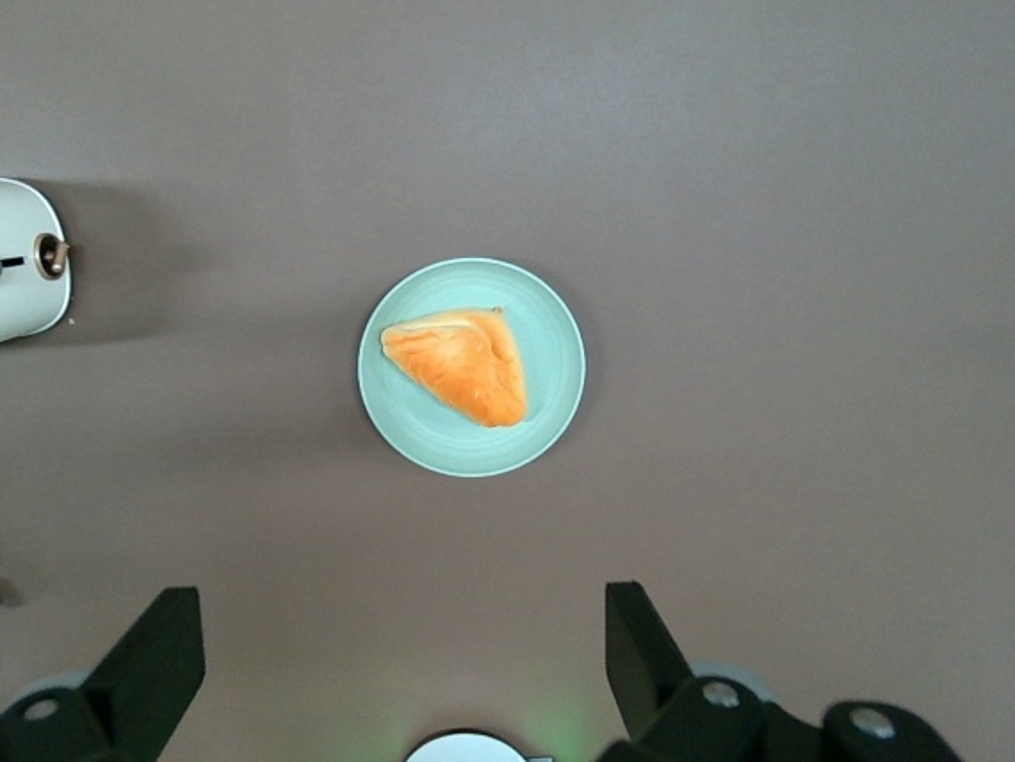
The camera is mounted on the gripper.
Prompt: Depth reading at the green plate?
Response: 0.631 metres

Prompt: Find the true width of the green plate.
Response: 0.200 metres

